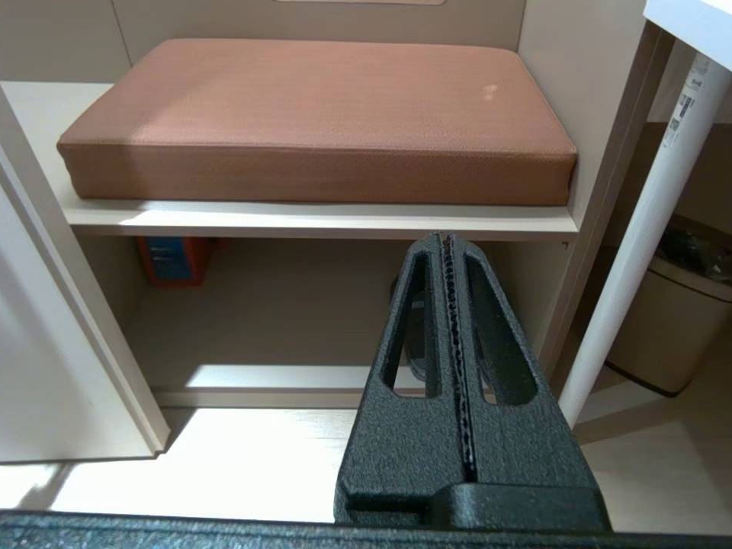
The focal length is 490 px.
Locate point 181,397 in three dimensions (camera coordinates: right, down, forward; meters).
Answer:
(-0.326, 0.218, 0.893)

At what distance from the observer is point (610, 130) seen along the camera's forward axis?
0.534m

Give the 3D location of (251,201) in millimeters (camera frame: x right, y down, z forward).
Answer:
(-154, -99, 679)

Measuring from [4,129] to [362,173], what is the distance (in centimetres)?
37.5

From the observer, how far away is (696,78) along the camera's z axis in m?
0.431

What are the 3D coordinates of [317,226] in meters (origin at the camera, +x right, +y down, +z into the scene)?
(-0.062, -0.062, 0.647)

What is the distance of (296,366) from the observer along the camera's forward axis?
0.912m

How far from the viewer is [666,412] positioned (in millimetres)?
874

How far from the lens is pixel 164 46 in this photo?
0.886m

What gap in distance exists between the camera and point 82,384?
709mm

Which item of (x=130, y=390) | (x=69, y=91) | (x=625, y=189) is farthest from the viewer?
(x=69, y=91)

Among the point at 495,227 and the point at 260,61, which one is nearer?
the point at 495,227

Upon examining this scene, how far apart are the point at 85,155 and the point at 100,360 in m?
0.267

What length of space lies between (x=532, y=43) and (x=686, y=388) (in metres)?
0.704

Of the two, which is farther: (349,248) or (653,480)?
(349,248)

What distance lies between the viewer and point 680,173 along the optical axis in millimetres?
479

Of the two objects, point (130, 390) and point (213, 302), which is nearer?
point (130, 390)

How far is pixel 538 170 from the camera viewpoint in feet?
2.072

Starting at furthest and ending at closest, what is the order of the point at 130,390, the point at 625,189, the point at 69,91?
the point at 69,91 > the point at 130,390 > the point at 625,189

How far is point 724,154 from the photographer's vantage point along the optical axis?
104.9 cm

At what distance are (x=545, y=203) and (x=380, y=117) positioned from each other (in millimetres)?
254

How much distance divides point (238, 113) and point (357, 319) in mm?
464

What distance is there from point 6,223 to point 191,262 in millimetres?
474
